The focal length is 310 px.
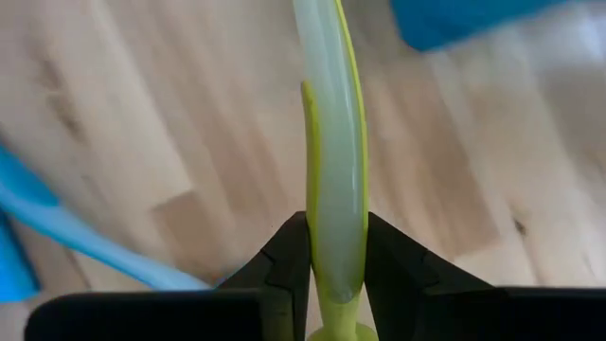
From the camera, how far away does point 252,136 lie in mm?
191

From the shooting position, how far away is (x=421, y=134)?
0.190 meters

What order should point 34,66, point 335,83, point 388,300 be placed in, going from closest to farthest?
point 388,300, point 335,83, point 34,66

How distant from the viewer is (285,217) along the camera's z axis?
0.647ft

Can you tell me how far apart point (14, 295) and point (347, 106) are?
0.250m

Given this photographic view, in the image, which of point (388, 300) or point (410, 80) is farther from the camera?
point (410, 80)

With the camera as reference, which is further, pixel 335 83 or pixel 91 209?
pixel 91 209

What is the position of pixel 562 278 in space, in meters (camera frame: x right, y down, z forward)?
(0.164, 0.069, 0.197)

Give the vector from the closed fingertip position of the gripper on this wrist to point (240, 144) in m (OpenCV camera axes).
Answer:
(-0.053, -0.035, 0.083)

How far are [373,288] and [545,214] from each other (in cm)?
17.3

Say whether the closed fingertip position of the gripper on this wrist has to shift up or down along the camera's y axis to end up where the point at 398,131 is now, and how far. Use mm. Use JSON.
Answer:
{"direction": "up", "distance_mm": 43}

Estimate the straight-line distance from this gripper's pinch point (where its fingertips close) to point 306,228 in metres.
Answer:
0.023

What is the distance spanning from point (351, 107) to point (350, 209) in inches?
1.24

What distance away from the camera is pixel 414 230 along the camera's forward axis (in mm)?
196

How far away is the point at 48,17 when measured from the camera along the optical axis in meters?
0.181

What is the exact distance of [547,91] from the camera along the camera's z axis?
7.44 inches

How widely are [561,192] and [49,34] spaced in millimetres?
329

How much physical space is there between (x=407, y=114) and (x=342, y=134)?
110mm

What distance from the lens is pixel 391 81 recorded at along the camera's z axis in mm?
187

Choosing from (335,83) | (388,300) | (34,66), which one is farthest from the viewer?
(34,66)

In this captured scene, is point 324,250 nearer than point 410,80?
Yes

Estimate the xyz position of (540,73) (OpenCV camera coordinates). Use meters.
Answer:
(0.143, -0.060, 0.188)

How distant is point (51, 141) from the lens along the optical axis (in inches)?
7.41

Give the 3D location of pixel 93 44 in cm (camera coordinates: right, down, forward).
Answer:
(-12.9, -7.5, 18.3)

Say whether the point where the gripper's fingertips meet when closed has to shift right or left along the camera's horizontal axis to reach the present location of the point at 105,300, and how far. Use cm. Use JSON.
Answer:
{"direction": "left", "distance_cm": 3.4}

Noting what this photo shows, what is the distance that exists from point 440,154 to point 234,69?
0.137m

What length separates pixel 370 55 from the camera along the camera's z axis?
0.186 meters
